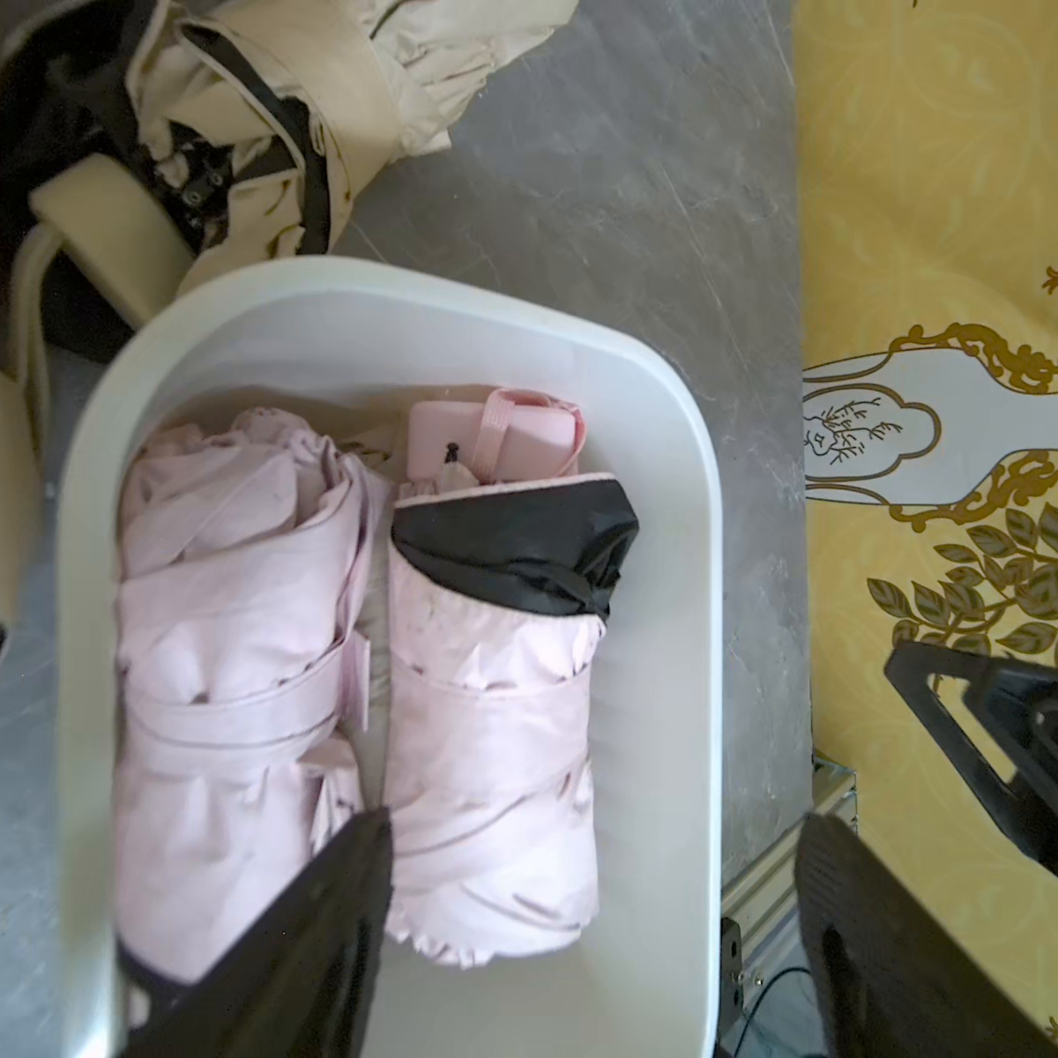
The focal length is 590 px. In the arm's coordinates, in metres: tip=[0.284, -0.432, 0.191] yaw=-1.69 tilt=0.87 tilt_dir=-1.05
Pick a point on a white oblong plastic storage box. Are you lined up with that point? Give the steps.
White oblong plastic storage box: at (337, 332)
Going straight down, the gripper lands at: (338, 700)
Error right in the picture ≈ -0.016 m
Error up in the picture ≈ 0.089 m
Picture right, in the arm's axes = (cos(yaw), sin(yaw)) = (cos(-1.69), sin(-1.69)) = (-0.119, -0.993)
Picture up, in the arm's axes = (-sin(yaw), cos(yaw)) = (0.993, -0.119)
Move = error right * picture right + error up * picture up = -0.016 * (-0.119, -0.993) + 0.089 * (0.993, -0.119) = (0.090, 0.005) m
Target = tip + move = (0.284, -0.432) + (0.090, 0.005) = (0.374, -0.427) m
Distance to move = sqrt(0.090^2 + 0.005^2) = 0.090 m
Lined up (within 0.02 m)? 0.090 >= 0.02, so no
